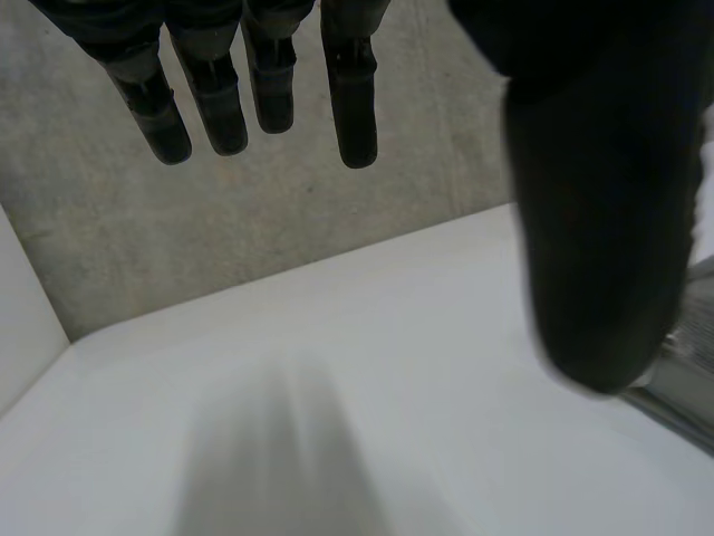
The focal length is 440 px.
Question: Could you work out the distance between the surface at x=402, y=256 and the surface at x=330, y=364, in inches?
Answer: Around 9.5 in.

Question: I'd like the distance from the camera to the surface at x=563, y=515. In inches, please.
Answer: Around 6.8 in.

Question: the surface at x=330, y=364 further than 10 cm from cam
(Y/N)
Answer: Y.

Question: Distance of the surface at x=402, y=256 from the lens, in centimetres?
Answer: Around 54.4 cm.

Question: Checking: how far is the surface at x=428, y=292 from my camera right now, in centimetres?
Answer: Around 41.8 cm.

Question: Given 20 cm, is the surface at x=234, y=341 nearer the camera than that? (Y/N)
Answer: N.

